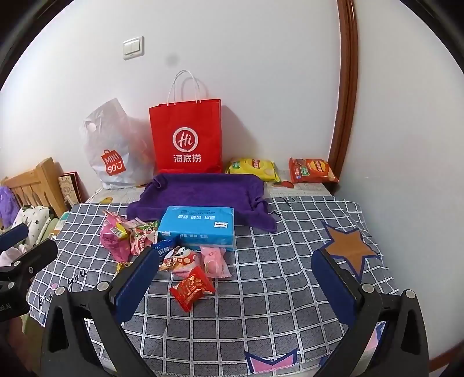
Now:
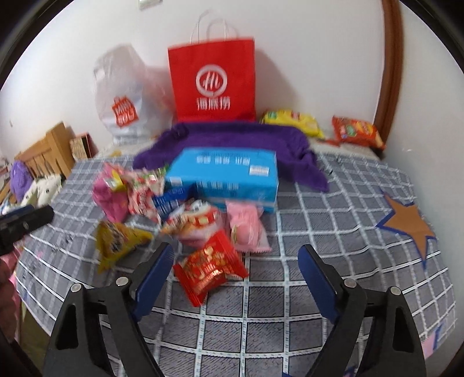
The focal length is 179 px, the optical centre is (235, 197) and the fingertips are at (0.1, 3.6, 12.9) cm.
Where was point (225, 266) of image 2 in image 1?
[201, 286]
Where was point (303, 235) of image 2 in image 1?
[254, 265]
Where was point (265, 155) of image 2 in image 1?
[226, 210]
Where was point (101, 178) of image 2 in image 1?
[107, 228]
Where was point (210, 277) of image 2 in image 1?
[194, 293]
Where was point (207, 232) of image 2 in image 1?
[189, 267]
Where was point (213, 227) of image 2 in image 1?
[193, 264]
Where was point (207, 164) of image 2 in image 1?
[186, 219]
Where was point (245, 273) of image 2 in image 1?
[214, 290]
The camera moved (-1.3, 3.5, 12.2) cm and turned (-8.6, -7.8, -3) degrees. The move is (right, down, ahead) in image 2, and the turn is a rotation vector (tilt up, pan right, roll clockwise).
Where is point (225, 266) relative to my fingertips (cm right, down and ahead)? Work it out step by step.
Same point in image 1: (201, 286)
Lens distortion: too large to triangulate
Depth by eye ≈ 15.4 cm
Right of the camera ≈ -0.9 cm
Down from the camera ≈ 6.3 cm
From the fingertips = (right, down, depth) − fingertips = (-0.9, 6.3, 15.4) − (0.1, 3.6, 12.9) = (-1.0, 2.7, 2.5) cm
Between the fingers? no
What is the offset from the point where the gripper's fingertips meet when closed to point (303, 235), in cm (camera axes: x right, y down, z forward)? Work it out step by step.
Same point in image 1: (254, 265)
Lens distortion: too large to triangulate
Depth by eye ≈ 22.2 cm
Right of the camera ≈ 9.1 cm
Down from the camera ≈ 5.0 cm
From the fingertips = (right, down, depth) − fingertips = (9.1, 5.0, 22.2) − (0.1, 3.6, 12.9) = (9.0, 1.4, 9.3) cm
Between the fingers? no
